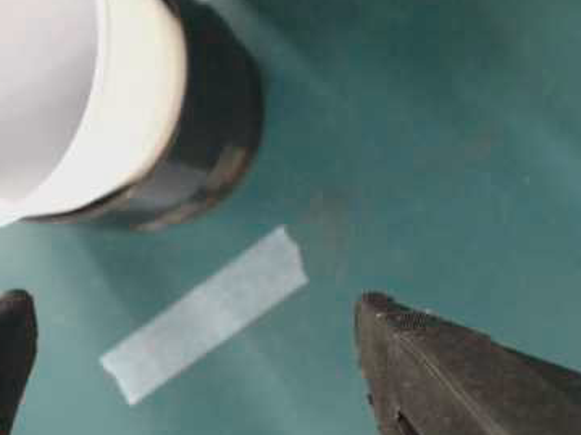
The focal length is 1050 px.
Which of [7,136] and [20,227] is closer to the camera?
[7,136]

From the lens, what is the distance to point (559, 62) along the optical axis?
30.2cm

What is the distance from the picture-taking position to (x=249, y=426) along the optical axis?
0.315 meters

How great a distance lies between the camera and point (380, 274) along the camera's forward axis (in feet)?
1.014

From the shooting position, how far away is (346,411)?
0.308 meters

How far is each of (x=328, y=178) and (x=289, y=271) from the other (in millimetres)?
30

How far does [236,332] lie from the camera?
1.043ft

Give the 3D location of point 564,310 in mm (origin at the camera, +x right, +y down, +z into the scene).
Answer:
(75, 26, 296)

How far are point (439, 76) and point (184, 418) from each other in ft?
0.418

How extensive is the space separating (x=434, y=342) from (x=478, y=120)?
0.190 m

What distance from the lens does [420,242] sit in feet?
1.009

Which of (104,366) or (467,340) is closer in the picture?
(467,340)

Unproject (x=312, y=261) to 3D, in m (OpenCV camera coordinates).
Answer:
(0.006, 0.013, 0.314)

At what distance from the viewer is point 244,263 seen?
0.319 meters

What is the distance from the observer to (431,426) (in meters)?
0.118

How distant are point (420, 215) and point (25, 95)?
143mm

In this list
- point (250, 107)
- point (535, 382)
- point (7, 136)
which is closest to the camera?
point (535, 382)
